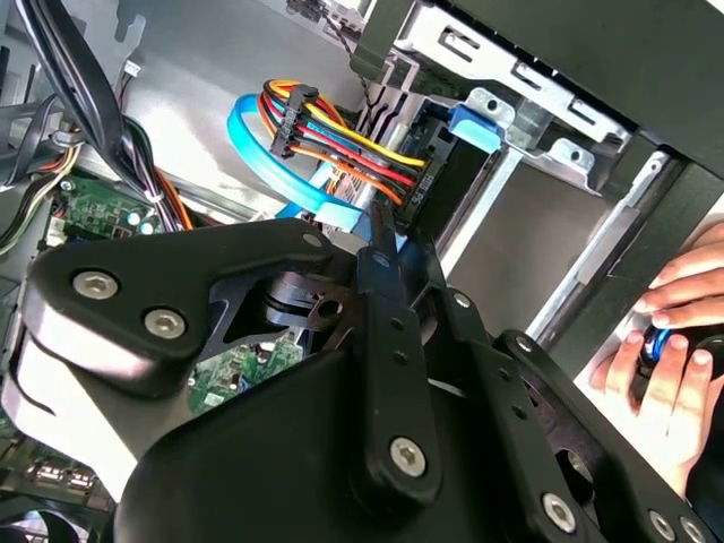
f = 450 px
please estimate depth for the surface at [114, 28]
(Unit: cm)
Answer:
I'd say 20.8 cm.
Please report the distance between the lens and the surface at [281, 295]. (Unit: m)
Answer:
Maybe 0.110 m.
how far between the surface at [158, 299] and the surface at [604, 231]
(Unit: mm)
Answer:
About 149 mm, straight-line.
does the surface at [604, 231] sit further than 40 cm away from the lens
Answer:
no
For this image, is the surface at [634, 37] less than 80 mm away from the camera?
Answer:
no
